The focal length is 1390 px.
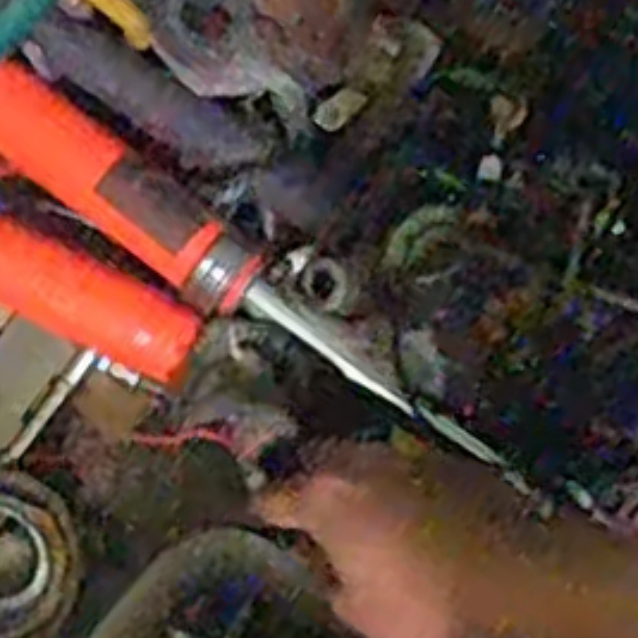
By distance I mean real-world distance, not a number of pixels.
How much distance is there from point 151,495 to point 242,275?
106 mm

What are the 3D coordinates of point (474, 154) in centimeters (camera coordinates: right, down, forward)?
(6.7, -7.1, 61.1)

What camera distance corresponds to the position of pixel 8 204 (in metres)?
0.61

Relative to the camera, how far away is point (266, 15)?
593 mm

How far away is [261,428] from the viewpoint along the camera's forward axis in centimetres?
60.2

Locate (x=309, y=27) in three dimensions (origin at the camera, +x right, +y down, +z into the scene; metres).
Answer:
(-0.004, -0.123, 0.594)

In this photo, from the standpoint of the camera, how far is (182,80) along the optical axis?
60.4 cm

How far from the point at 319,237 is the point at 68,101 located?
125 mm

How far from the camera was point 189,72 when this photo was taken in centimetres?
60.2

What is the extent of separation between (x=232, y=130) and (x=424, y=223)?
9.2 centimetres

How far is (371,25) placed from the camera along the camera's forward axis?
59.8 centimetres

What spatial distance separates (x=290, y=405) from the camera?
60.7cm

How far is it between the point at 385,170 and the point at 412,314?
0.06 m

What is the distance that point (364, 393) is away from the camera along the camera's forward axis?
609 mm

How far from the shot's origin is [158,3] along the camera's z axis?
0.59 m

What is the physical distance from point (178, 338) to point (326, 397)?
0.230 feet

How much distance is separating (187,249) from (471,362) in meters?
0.13

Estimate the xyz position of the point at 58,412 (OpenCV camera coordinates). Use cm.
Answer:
(-11.8, 4.2, 61.9)
